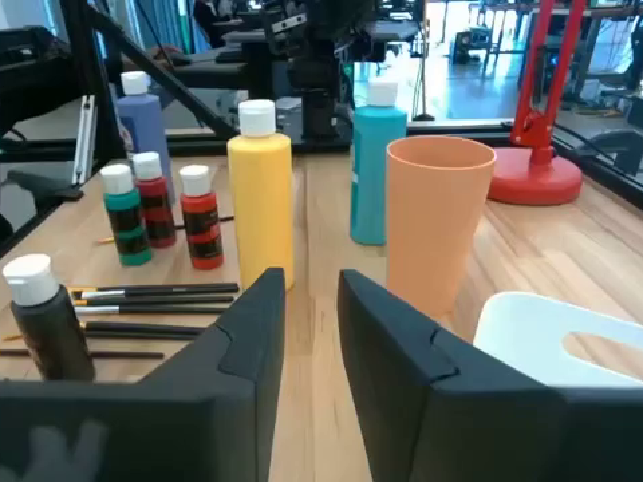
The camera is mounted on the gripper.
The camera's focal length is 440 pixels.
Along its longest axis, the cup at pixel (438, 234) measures fourteen centimetres.
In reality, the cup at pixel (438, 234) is six centimetres wide.
